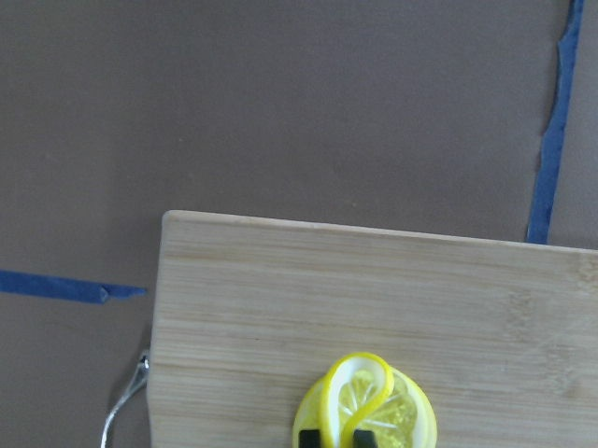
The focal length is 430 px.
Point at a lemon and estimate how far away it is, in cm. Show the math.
Location: (362, 394)
Edge pixels: (303, 400), (427, 400)
Size in the image = 427 − 303 = 124 px
True size ≈ 5.0 cm
Depth = focal length × true size ÷ size in the image = 430 × 5.0 ÷ 124 = 17.3 cm
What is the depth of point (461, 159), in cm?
20.0
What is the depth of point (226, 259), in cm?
18.3
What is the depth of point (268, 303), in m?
0.183
